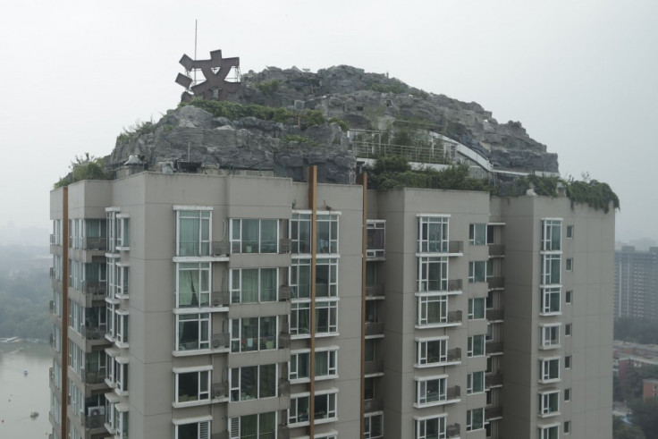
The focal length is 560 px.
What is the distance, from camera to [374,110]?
96.2 feet

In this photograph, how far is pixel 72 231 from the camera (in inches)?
871

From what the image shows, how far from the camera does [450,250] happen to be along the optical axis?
71.7 ft

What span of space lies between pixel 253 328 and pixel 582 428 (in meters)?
17.4

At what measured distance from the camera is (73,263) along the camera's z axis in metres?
22.0

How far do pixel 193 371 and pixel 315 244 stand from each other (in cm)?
570

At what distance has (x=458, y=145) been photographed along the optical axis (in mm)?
28609

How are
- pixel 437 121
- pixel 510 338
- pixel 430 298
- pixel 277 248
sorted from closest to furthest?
pixel 277 248
pixel 430 298
pixel 510 338
pixel 437 121

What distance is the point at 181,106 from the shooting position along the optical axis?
2270cm

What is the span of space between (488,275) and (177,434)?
1521 centimetres

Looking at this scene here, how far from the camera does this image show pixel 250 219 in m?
17.4

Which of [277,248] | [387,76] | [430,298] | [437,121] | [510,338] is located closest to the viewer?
[277,248]

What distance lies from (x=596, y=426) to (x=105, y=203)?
23.7m

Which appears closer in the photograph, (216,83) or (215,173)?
(215,173)

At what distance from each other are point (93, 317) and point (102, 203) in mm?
4204

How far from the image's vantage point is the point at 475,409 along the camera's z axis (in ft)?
75.0

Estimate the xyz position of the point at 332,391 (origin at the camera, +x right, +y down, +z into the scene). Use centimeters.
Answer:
(11, 593, 1944)

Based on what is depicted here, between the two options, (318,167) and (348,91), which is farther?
(348,91)

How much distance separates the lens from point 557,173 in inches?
1245

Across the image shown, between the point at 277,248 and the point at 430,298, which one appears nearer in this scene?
the point at 277,248

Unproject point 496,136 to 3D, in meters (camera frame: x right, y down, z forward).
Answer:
(10.11, -5.01, 33.91)

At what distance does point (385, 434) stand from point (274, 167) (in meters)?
11.0

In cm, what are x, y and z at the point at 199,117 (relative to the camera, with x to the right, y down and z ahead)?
(-496, -391, 2158)
